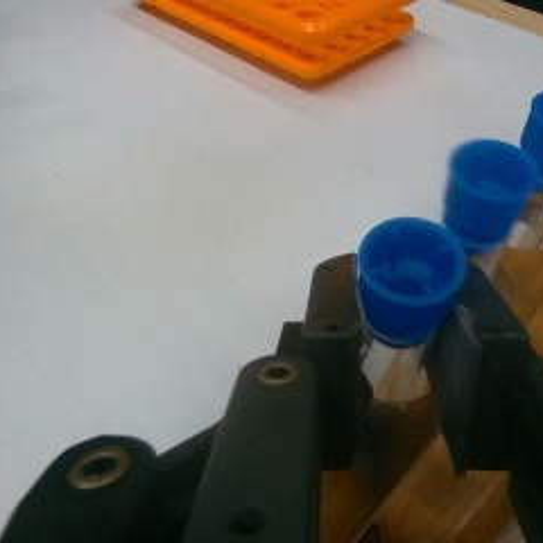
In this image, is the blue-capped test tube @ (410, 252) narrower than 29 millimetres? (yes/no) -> Yes.
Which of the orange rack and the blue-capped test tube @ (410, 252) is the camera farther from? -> The orange rack.
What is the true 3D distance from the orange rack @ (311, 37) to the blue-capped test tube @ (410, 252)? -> Approximately 272 millimetres.
